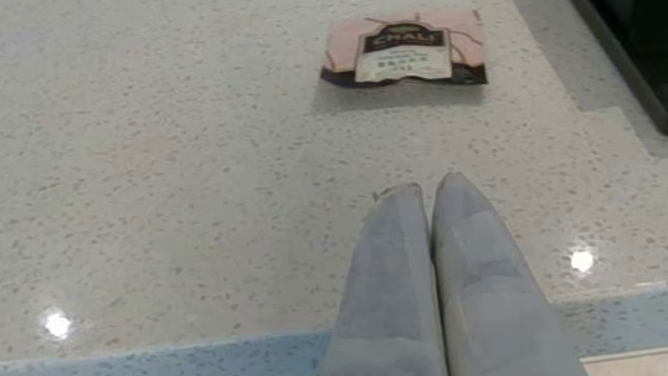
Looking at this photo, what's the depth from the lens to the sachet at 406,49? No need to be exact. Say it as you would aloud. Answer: forty-five centimetres
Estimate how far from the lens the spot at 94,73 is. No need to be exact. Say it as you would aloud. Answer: forty-eight centimetres
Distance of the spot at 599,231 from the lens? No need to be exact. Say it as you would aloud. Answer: thirty-four centimetres
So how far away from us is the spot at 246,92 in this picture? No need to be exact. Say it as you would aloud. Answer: forty-five centimetres
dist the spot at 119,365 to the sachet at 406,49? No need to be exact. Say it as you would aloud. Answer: twenty-three centimetres
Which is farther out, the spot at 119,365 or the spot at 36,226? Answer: the spot at 36,226
